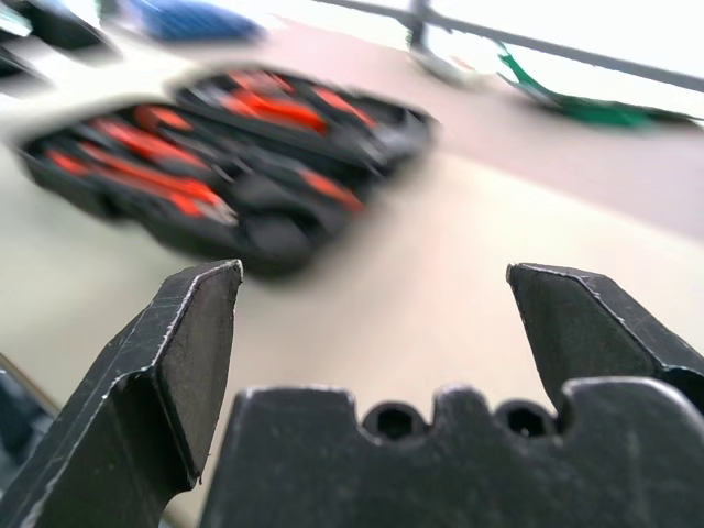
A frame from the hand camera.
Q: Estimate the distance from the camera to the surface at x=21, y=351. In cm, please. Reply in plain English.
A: Depth: 21.1 cm.
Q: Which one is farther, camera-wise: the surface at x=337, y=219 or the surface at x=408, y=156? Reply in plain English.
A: The surface at x=408, y=156 is further away.
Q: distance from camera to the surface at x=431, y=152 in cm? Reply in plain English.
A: 46.0 cm from the camera.
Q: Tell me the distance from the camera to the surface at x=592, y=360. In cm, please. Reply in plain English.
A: I'd estimate 7.2 cm.
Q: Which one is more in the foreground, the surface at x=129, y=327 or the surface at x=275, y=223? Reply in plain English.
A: The surface at x=129, y=327, it seems.
